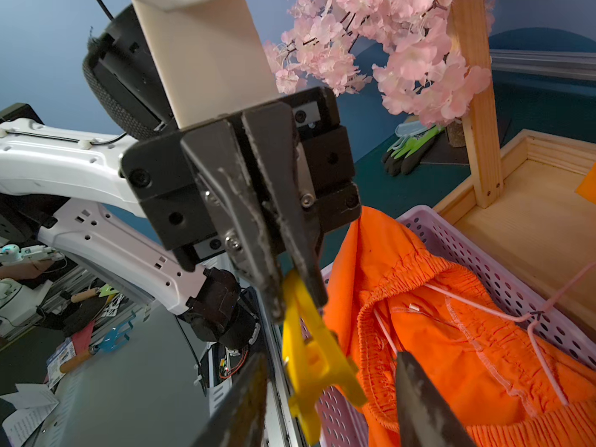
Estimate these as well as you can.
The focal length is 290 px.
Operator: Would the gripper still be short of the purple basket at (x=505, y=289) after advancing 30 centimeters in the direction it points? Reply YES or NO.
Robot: NO.
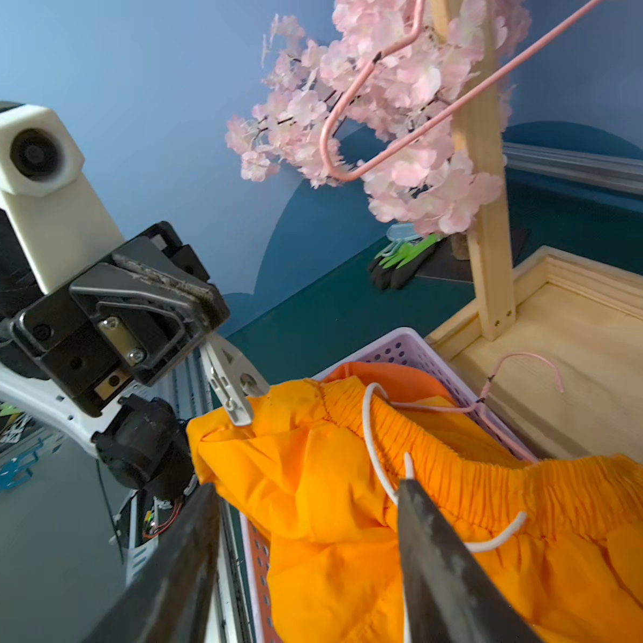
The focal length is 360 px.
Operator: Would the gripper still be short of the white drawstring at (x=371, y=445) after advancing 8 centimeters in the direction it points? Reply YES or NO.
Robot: YES.
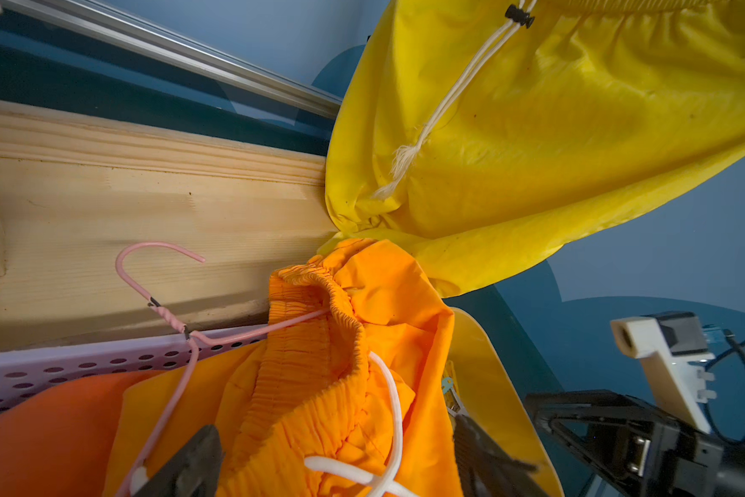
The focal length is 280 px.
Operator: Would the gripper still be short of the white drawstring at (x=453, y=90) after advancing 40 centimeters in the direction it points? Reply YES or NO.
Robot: NO.
